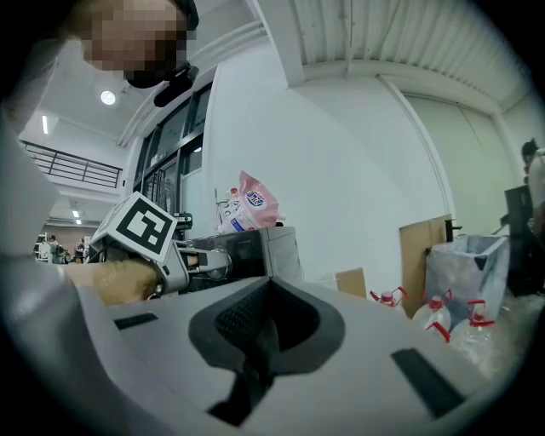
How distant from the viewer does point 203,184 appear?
50.76 inches

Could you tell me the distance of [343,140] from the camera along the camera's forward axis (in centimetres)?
89.9

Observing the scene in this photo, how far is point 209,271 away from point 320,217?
877 mm

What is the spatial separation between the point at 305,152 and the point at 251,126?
659 millimetres

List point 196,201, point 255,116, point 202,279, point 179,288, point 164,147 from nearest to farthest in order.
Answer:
1. point 179,288
2. point 202,279
3. point 255,116
4. point 196,201
5. point 164,147

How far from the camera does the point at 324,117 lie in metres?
0.96

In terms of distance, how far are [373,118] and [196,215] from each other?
2.42 meters

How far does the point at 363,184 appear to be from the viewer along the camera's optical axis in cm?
84.2

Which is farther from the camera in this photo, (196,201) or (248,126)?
(196,201)

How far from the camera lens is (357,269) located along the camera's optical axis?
0.81 m

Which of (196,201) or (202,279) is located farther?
(196,201)

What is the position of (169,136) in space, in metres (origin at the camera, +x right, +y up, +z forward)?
(-2.571, 1.961, 2.393)

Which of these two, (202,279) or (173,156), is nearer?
(202,279)

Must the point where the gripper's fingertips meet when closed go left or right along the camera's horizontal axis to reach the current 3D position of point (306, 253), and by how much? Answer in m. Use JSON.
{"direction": "right", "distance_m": 0.266}

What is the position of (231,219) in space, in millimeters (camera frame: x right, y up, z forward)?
(-123, -12, 369)

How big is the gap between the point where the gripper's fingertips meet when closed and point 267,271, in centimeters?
14.6

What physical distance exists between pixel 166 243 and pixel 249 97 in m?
1.85

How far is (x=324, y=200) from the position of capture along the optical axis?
92.3 centimetres

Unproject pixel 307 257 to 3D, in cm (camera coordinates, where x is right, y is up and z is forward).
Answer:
(26.6, -32.3, 93.2)

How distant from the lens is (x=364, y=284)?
2.554 ft

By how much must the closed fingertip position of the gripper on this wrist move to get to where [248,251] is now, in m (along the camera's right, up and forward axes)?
(-0.043, -0.020, 0.143)

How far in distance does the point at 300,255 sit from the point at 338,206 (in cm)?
47.2

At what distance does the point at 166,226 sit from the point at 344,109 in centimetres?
149.5

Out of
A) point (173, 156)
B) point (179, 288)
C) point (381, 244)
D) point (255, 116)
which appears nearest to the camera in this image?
point (179, 288)

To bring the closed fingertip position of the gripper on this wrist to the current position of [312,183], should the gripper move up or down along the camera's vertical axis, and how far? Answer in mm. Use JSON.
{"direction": "up", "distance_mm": 299}

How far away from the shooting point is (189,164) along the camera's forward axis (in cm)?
203.3

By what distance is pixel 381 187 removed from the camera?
79.7cm
